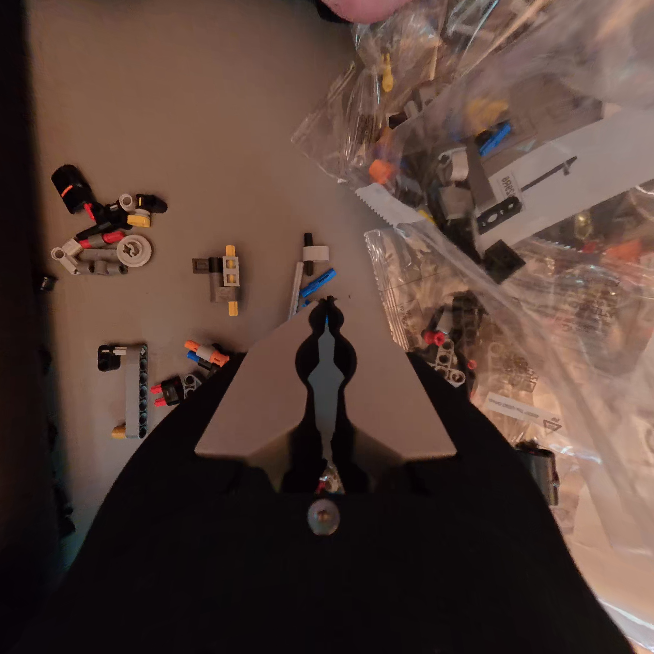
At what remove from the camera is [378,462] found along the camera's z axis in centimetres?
6.8

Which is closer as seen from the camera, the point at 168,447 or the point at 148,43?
the point at 168,447

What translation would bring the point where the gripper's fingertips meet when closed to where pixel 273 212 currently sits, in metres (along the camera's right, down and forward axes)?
(-0.033, -0.053, 0.010)

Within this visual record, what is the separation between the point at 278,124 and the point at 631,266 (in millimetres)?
197

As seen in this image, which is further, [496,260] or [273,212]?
[273,212]

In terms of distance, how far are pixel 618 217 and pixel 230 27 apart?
239 millimetres

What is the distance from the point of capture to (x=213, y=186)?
0.163 m

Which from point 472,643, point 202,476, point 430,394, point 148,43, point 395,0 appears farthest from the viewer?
point 148,43

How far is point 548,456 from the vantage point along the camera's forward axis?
0.129m

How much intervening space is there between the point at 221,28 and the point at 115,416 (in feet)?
0.782

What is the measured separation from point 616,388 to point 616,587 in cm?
9.0

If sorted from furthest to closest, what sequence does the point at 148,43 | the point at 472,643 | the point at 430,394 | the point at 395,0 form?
the point at 148,43 → the point at 395,0 → the point at 430,394 → the point at 472,643

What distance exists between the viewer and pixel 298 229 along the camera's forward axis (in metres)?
0.163

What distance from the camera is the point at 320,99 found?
0.161 meters

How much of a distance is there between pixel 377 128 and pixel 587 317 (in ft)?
0.490

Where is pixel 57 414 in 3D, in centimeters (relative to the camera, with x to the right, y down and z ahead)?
(-16.4, 5.3, 16.7)

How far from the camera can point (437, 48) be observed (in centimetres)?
15.4

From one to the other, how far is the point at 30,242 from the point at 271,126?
0.159 metres

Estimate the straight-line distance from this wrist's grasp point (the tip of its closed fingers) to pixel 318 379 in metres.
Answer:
0.048

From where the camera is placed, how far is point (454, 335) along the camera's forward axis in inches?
5.85

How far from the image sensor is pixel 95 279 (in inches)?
6.48

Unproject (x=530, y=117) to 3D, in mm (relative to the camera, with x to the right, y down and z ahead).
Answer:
(98, -101, 132)

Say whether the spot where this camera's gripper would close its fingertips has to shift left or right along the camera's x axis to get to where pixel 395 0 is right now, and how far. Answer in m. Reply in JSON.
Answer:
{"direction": "right", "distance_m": 0.029}

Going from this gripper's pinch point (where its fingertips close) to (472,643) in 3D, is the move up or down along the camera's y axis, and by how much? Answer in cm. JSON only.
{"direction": "down", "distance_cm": 5.8}

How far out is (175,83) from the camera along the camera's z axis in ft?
0.528

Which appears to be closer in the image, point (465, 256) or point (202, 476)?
point (202, 476)

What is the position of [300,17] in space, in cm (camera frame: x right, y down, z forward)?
(-1.5, -18.0, 16.0)
